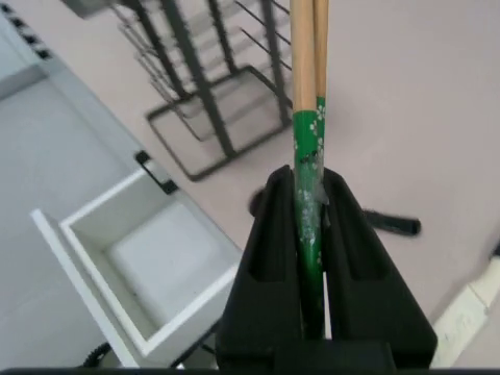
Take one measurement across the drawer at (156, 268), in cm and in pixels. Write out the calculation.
True span ≈ 34.1 cm
Opposite edges: (108, 190), (199, 337)
Span in pixels = √((199 - 108)² + (337 - 190)²) = 173 px
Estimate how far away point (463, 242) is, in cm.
31.7
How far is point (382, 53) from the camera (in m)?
0.475
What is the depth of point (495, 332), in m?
0.272
